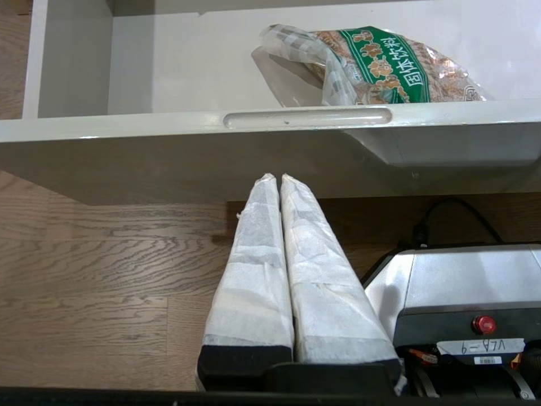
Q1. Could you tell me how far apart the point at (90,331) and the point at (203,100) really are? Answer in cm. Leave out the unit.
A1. 62.3

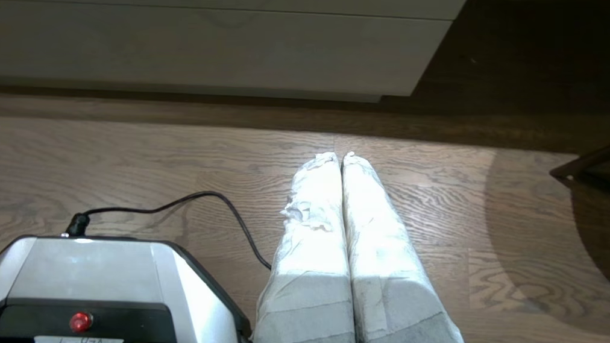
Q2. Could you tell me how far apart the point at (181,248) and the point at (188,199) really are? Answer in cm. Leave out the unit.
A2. 27.2

